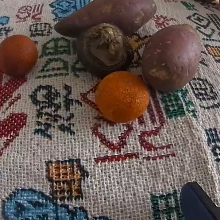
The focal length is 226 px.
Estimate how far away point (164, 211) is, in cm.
11.1
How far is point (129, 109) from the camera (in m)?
0.13
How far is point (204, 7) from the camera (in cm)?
22.4
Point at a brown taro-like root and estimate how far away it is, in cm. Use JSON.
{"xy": [105, 48], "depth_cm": 14.4}
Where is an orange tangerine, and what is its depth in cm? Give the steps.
Location: (122, 96)
Endpoints: (99, 111), (144, 82)
Span in the image = √((144 - 99)² + (111 - 82)²) = 54 px
True span ≈ 3.2 cm
Depth = focal length · true span / span in the image = 226 · 3.2 / 54 = 13.4 cm
